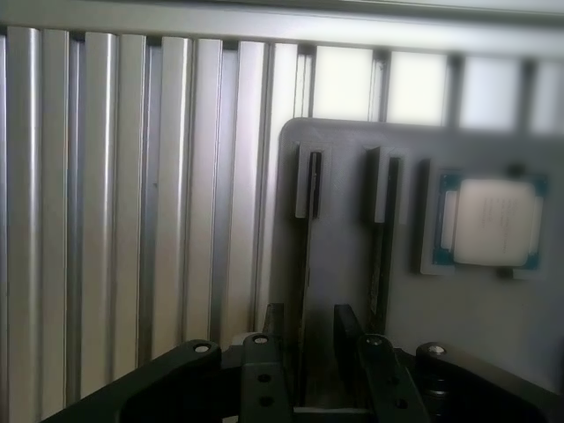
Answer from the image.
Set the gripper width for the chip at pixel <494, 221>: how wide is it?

About 5.1 centimetres

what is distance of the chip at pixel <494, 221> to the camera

About 16.7 centimetres

